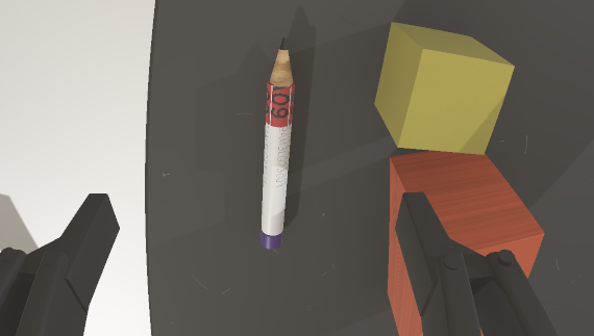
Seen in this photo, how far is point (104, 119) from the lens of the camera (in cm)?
115.4

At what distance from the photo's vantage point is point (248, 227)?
20.3 cm

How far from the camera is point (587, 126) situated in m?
0.18

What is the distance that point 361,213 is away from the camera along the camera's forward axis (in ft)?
0.67

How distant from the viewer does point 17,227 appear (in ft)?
4.55

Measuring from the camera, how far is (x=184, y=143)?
174 mm

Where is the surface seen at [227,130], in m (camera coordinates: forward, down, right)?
(0.172, -0.016, -0.030)

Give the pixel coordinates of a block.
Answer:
(467, 220)

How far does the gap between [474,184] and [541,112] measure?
62 millimetres

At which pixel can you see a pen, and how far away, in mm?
(276, 149), 166 mm

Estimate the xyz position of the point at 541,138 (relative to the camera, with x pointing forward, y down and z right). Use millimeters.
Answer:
(184, -15, 129)

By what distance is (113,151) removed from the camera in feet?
4.00

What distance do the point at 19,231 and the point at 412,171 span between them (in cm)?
175.4

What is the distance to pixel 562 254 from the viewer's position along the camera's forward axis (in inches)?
9.47

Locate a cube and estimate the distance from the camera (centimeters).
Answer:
[440, 89], 12.7 centimeters
